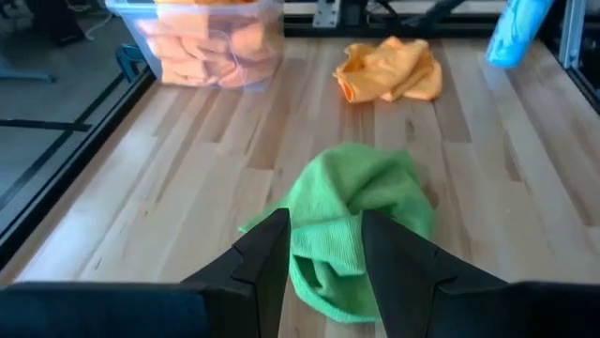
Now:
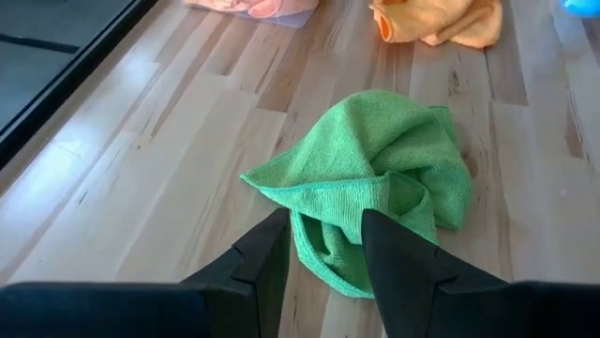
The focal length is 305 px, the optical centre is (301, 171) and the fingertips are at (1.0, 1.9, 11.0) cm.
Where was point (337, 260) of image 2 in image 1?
[330, 291]
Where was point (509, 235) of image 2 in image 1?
[472, 254]
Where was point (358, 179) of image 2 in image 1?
[338, 220]
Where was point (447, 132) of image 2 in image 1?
[408, 173]
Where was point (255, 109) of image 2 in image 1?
[245, 169]
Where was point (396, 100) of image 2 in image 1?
[363, 150]
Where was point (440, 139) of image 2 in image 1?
[402, 179]
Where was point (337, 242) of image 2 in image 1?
[327, 276]
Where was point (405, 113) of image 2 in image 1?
[372, 160]
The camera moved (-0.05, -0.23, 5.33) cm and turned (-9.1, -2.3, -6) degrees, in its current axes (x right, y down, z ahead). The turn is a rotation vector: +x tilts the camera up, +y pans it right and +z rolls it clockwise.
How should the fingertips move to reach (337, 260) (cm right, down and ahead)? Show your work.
In image 1: (330, 291)
Lens distortion: small
Corrected for the turn = (330, 291) rotated by (9.1, 2.3, 6) degrees = (331, 241)
Parallax in y = 241 - 260 = -19 px
Pixels from centre = 241 - 171 = 70 px
Depth = (focal length × move down - pixels from centre × move ahead) / parallax = (305 × (-0.23) - 70 × 5.33) / (-19) = (-70.15 - 373.1) / (-19) = -443.25 / (-19) = 23.3 cm
Right of the camera = (x - centre x) × depth / focal length = (337 - 301) × 23.3 / 305 = 2.8 cm
Down from the camera = (y - centre y) × depth / focal length = (260 - 171) × 23.3 / 305 = 6.8 cm
From the fingertips = (right, down, depth) - fingertips = (2.8, 6.8, 23.3) - (1.0, 1.9, 11.0) = (1.8, 4.9, 12.3) cm
Would the fingertips close on that exact spot? no
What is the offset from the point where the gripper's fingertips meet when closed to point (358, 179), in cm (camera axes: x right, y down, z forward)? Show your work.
In image 1: (338, 220)
Lens distortion: small
Corrected for the turn = (338, 220) rotated by (9.1, 2.3, 6) degrees = (347, 176)
Parallax in x = 347 - 358 = -11 px
Pixels from centre = 347 - 301 = 46 px
Depth = (focal length × move right - pixels from centre × move ahead) / parallax = (305 × (-0.05) - 46 × 5.33) / (-11) = (-15.25 - 245.18) / (-11) = -260.43 / (-11) = 23.7 cm
Right of the camera = (x - centre x) × depth / focal length = (358 - 301) × 23.7 / 305 = 4.4 cm
Down from the camera = (y - centre y) × depth / focal length = (179 - 171) × 23.7 / 305 = 0.6 cm
From the fingertips = (right, down, depth) - fingertips = (4.4, 0.6, 23.7) - (1.0, 1.9, 11.0) = (3.4, -1.3, 12.7) cm
Would the fingertips close on that exact spot? no
